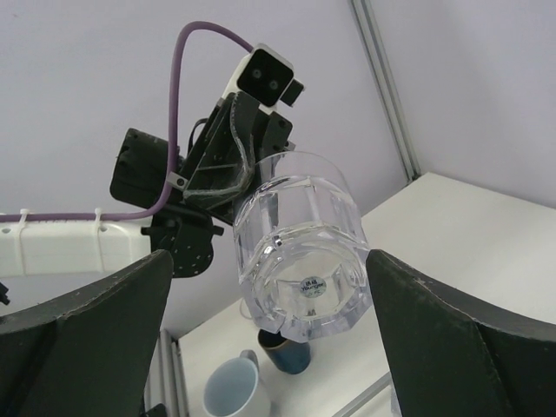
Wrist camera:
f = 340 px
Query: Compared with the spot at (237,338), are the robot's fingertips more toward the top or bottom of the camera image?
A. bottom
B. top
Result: B. top
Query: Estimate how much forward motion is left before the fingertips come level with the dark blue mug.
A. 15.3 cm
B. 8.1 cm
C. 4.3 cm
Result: B. 8.1 cm
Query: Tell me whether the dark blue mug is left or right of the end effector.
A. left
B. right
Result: B. right
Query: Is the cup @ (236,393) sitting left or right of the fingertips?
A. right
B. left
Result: B. left
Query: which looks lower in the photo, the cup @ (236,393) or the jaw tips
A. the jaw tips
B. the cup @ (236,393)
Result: B. the cup @ (236,393)
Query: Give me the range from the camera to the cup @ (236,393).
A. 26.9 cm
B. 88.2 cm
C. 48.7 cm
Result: C. 48.7 cm
